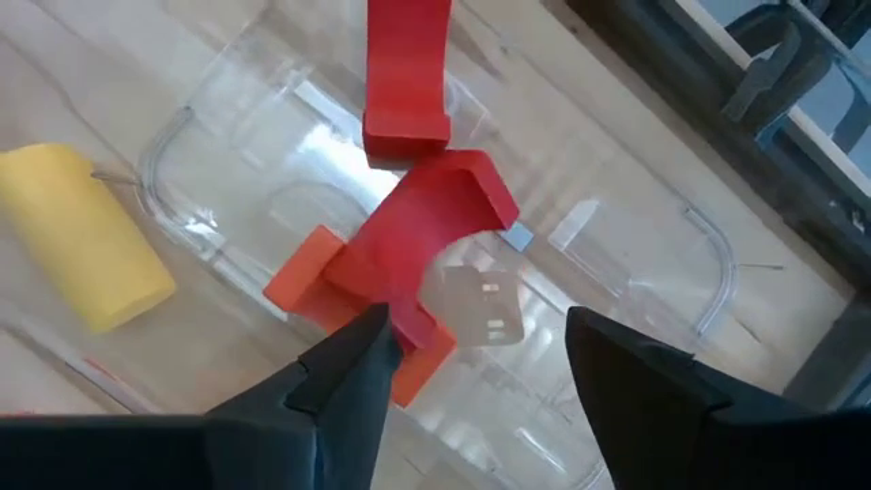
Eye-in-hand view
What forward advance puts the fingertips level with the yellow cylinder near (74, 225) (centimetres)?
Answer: 3.9 cm
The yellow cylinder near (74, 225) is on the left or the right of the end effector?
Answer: left
